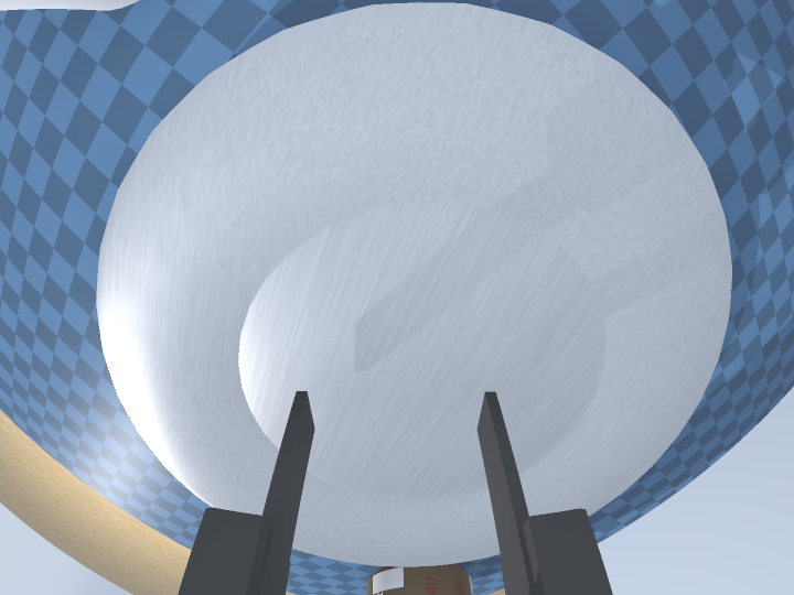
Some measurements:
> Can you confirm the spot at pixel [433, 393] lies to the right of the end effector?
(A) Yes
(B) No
A
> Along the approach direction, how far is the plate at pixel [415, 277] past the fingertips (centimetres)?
1.3 centimetres
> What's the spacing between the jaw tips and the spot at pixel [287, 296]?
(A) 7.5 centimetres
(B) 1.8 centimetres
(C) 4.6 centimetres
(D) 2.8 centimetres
C
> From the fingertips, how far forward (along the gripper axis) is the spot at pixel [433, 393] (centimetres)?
1.1 centimetres
